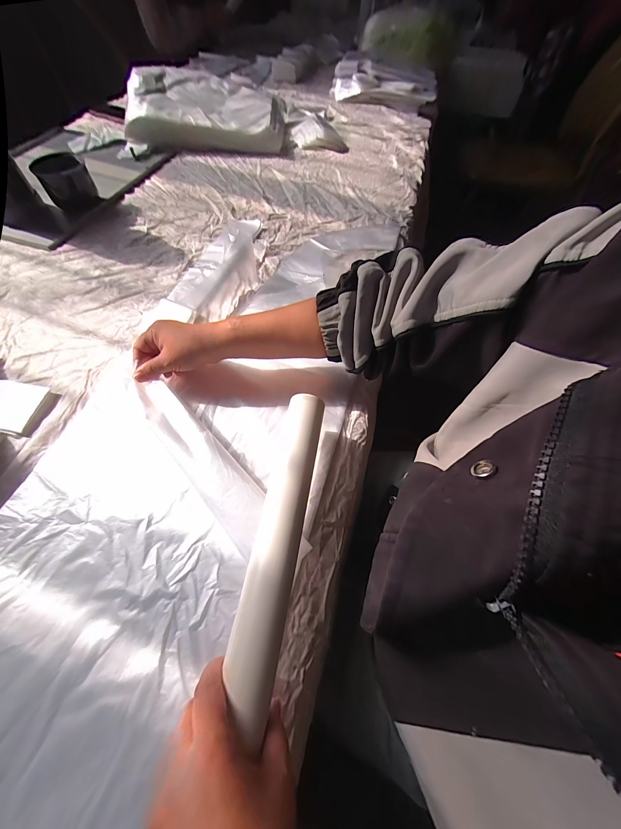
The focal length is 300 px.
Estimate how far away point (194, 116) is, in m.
0.730
